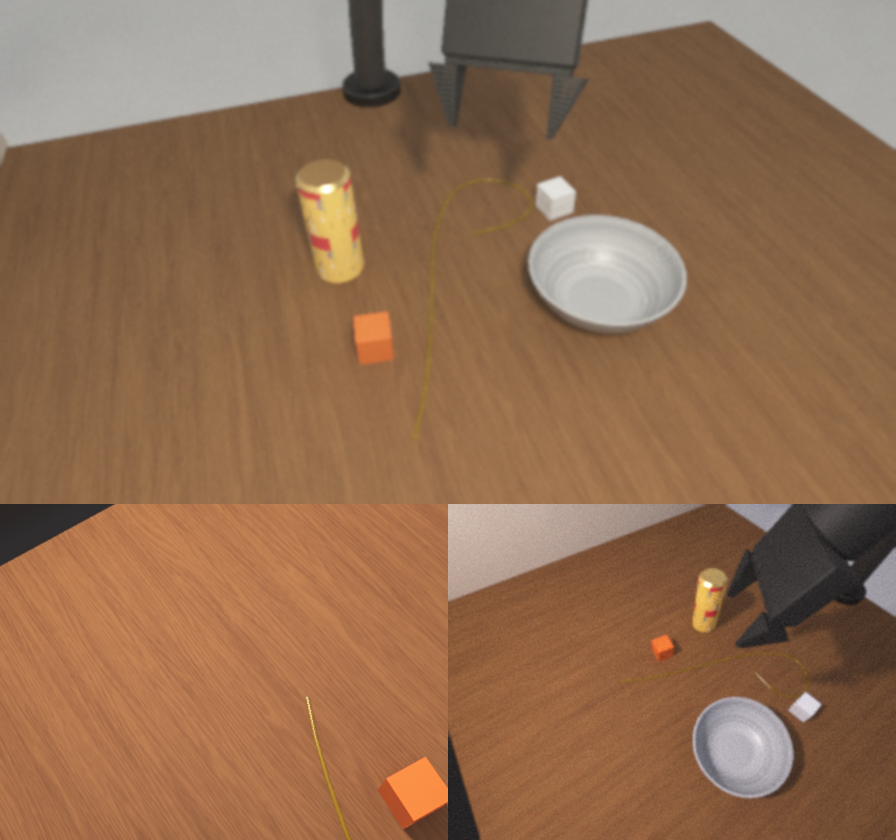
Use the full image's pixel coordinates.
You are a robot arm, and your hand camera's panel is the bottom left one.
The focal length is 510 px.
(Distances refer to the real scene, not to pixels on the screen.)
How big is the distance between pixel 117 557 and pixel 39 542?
12.0 cm

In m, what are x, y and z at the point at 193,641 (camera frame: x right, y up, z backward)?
(-0.027, 0.027, -0.453)

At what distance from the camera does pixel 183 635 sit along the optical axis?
457 millimetres

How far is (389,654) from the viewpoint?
43.0 centimetres

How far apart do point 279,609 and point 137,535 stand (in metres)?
0.167

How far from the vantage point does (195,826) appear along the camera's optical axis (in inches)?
14.95

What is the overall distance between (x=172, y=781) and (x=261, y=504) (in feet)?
0.967

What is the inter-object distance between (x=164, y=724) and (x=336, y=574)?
212 millimetres

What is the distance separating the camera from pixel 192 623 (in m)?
0.463

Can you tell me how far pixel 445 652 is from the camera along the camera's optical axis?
42.6 cm

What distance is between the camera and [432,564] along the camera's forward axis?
1.537 ft

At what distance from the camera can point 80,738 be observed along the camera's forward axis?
421 mm

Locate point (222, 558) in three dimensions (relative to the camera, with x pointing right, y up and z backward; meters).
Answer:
(-0.001, 0.109, -0.493)

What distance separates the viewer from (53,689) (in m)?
0.444

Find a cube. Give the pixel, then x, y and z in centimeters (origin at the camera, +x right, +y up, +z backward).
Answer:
[414,793], at (13.2, -8.4, -34.2)
